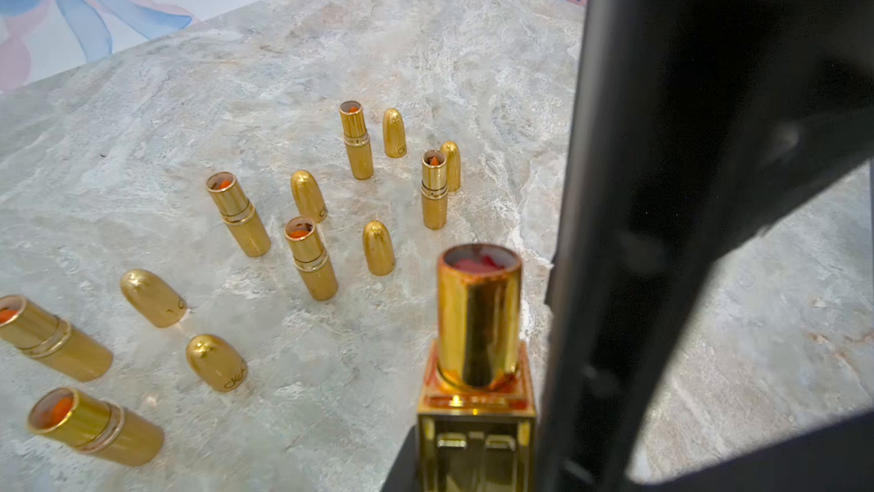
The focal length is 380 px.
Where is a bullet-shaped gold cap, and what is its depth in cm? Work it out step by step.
Location: (159, 304)
Edges: (126, 273), (178, 321)
Apparent size = sqrt((178 - 126)**2 + (321 - 273)**2) = 71 px
True size ~ 3.9 cm
Distance = focal length * true size / apparent size = 380 * 3.9 / 71 = 20.9 cm
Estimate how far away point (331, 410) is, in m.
0.208
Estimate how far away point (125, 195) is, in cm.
28.9
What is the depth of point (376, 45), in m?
0.452
